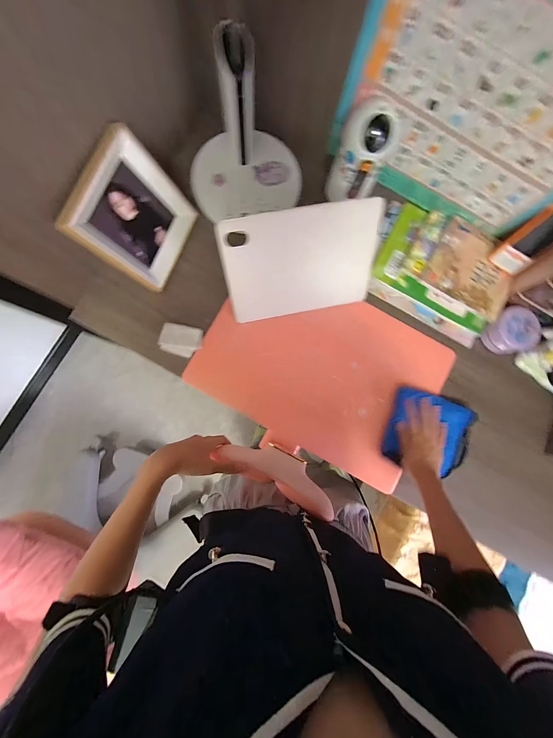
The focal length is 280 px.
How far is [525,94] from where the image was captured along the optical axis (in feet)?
1.185

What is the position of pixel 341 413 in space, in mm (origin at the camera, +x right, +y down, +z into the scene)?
(133, 91, 561)

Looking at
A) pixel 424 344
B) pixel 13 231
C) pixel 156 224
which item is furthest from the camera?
pixel 424 344

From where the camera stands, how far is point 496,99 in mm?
380

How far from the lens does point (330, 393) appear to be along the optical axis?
1.876 ft

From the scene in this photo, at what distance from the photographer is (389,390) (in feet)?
1.833

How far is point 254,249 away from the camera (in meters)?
0.451

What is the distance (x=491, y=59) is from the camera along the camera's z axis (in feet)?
1.150

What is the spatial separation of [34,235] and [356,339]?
0.544 m

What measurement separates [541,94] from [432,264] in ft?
0.809

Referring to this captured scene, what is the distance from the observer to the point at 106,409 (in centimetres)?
136.1

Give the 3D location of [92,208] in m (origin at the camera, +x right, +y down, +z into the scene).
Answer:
(-0.277, -0.241, 0.417)

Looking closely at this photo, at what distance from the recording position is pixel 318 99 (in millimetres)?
494

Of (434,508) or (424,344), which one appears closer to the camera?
(434,508)

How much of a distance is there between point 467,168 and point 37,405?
5.271ft

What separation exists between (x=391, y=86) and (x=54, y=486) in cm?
173.6

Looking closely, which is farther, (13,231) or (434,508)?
(434,508)

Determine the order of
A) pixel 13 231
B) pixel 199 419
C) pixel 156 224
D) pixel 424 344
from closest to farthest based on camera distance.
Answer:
pixel 13 231 → pixel 156 224 → pixel 424 344 → pixel 199 419

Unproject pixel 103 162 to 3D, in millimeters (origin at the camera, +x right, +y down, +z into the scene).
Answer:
(-256, -306, 411)

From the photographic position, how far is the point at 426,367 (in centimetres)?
57.6

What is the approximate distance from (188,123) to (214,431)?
1012 mm

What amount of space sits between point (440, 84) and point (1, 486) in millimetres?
1811

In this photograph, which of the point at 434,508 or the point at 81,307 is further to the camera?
the point at 81,307
